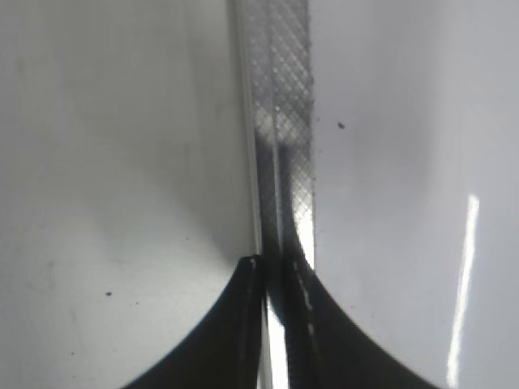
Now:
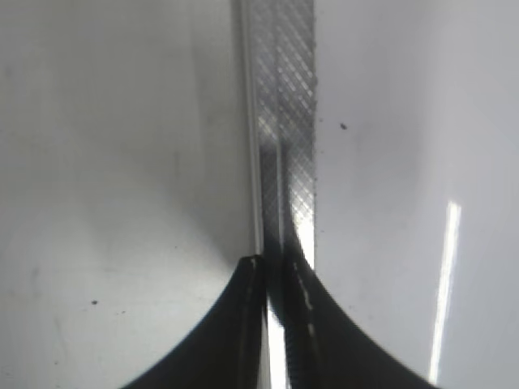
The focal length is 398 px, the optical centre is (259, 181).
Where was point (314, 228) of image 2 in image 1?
[313, 228]
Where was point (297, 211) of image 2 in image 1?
[295, 210]
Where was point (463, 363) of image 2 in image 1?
[471, 362]
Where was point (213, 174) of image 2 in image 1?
[213, 175]
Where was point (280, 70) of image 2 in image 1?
[275, 70]
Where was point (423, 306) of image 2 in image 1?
[428, 305]
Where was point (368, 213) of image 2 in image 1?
[370, 212]
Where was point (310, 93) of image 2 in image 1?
[306, 93]
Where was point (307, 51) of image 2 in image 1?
[302, 50]
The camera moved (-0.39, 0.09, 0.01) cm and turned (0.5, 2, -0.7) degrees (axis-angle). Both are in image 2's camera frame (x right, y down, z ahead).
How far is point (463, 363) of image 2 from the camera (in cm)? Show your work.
In image 1: (471, 362)
Lens distortion: small
Without the rotation = (471, 362) rotated by (-0.5, -2, 0.7) degrees = (452, 365)
Parallax in x = 452 - 463 = -11 px
Pixels from centre = 452 - 259 = 193 px
Depth = (focal length * move right - pixels from centre * move ahead) / parallax = (398 * (-0.39) - 193 * 0.01) / (-11) = (-155.22 - 1.93) / (-11) = -157.15 / (-11) = 14.3 cm
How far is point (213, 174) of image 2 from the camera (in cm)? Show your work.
In image 1: (213, 175)
Lens distortion: small
Without the rotation = (213, 175) rotated by (-0.5, -2, 0.7) degrees = (199, 178)
Parallax in x = 199 - 213 = -14 px
Pixels from centre = 199 - 259 = -60 px
Depth = (focal length * move right - pixels from centre * move ahead) / parallax = (398 * (-0.39) - (-60) * 0.01) / (-14) = (-155.22 - (-0.6)) / (-14) = -154.62 / (-14) = 11.0 cm
